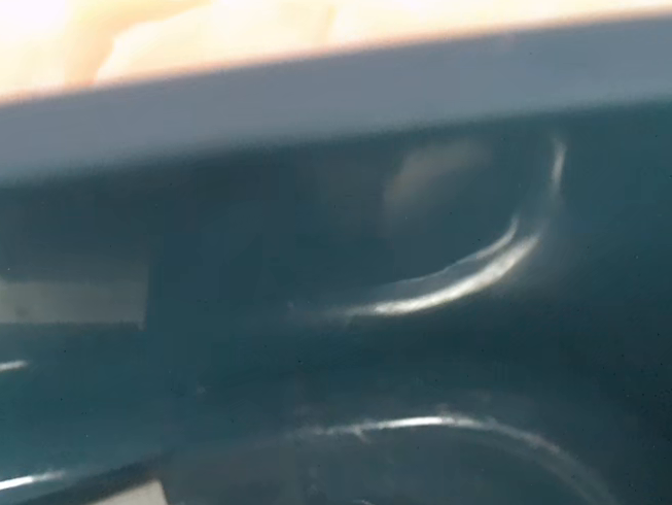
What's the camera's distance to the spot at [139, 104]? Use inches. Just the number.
1.7
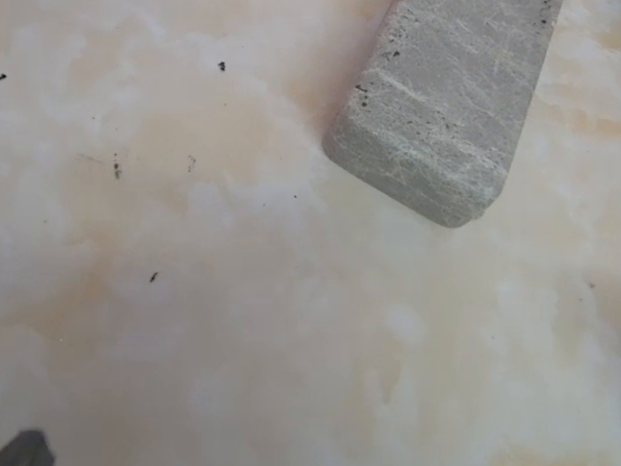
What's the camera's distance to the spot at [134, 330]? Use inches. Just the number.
8.1
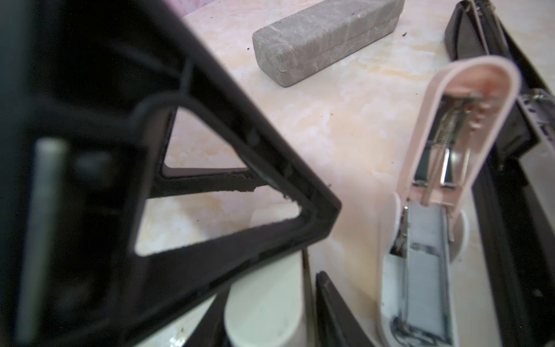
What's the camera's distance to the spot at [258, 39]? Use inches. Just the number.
7.8
